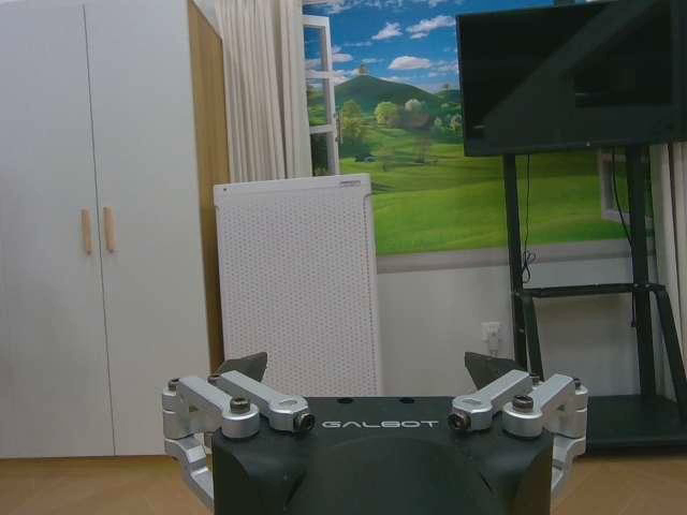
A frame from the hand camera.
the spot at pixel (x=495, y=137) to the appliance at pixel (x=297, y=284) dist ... 3.1 feet
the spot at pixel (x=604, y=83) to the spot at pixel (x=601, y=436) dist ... 4.3 feet
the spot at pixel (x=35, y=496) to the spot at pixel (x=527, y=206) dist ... 7.2 feet
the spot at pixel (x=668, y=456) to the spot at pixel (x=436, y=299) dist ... 3.3 feet
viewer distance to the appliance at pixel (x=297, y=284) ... 4.8 feet
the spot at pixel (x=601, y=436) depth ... 4.8 feet
